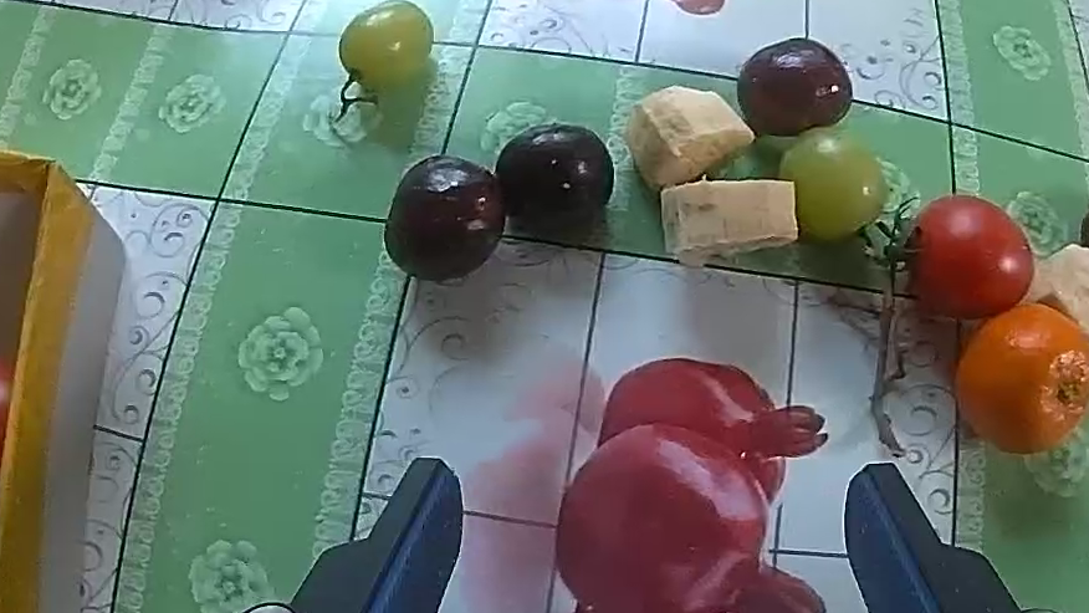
the dark plum at pixel column 449, row 215 grip opening:
26 millimetres
real distance the red tomato at pixel column 967, row 249 to the dark plum at pixel column 449, row 215:
122 millimetres
